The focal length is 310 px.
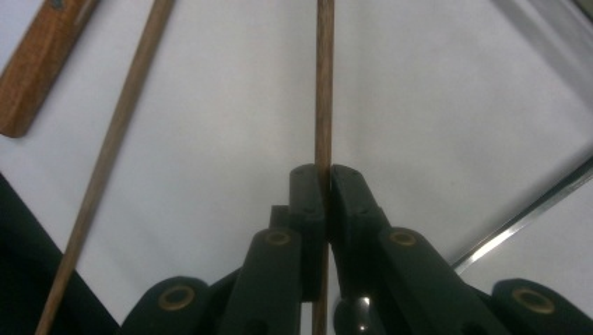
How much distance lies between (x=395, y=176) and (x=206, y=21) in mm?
110

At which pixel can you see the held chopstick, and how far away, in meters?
(323,84), 0.112 meters

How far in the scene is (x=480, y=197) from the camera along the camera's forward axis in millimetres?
133

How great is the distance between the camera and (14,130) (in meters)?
0.131

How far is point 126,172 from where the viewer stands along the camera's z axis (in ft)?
0.448

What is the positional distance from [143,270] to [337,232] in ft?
0.328

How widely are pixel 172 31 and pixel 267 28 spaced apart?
0.142 ft

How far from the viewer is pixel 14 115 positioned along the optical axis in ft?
0.424

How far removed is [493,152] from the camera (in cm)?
13.3

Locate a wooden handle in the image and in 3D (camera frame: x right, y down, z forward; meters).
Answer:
(42, 66), at (-0.108, -0.043, 0.129)

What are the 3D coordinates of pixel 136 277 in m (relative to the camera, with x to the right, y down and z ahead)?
(-0.072, 0.049, 0.136)

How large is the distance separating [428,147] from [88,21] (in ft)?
0.538

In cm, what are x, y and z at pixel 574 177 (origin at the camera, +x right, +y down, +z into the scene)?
(12.2, 0.5, 13.2)

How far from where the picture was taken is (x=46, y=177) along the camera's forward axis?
0.451 ft

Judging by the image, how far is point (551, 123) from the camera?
5.23 inches

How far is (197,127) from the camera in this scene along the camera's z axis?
0.447 feet
